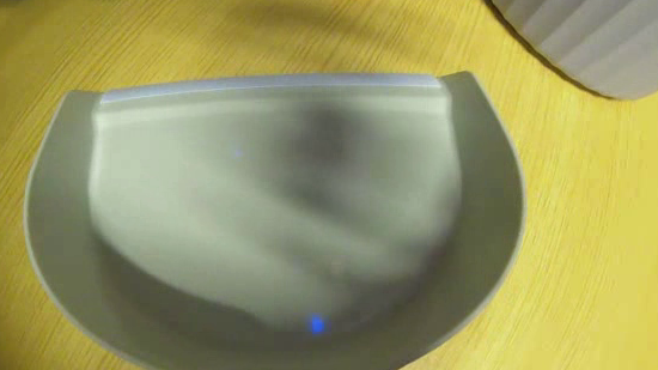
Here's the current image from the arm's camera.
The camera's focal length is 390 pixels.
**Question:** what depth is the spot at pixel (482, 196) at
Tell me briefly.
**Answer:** Looks like 15.8 cm.

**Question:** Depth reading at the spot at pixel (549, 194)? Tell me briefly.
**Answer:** Roughly 20.4 cm.

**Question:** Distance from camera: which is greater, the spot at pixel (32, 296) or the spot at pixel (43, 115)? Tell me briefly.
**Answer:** That would be the spot at pixel (43, 115).

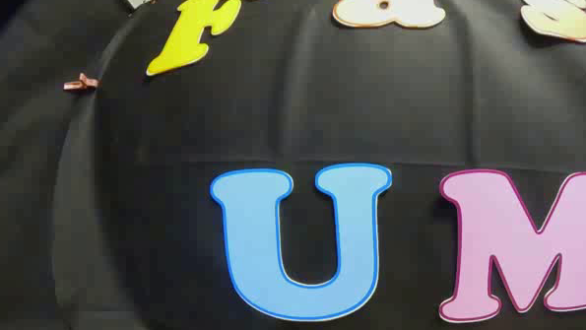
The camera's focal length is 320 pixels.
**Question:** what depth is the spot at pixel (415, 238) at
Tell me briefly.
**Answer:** Looks like 45.2 cm.

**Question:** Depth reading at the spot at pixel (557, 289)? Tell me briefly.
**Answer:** Roughly 35.2 cm.

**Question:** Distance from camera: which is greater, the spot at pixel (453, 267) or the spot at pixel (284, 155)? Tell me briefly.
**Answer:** That would be the spot at pixel (284, 155).

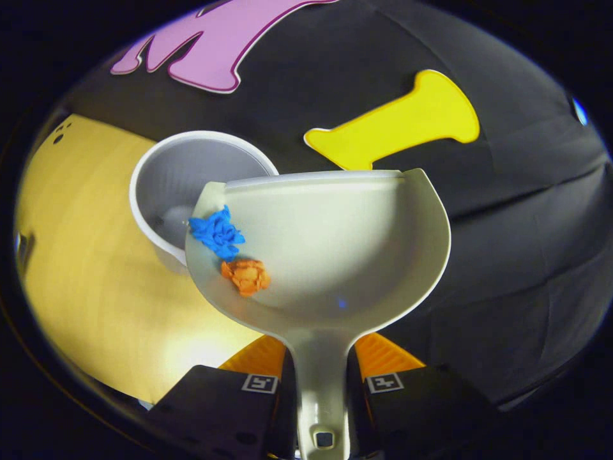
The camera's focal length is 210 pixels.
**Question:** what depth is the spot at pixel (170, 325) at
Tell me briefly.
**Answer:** Looks like 24.0 cm.

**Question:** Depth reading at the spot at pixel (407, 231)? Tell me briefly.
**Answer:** Roughly 15.5 cm.

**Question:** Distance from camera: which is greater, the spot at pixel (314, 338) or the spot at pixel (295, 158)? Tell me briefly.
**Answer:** That would be the spot at pixel (295, 158).

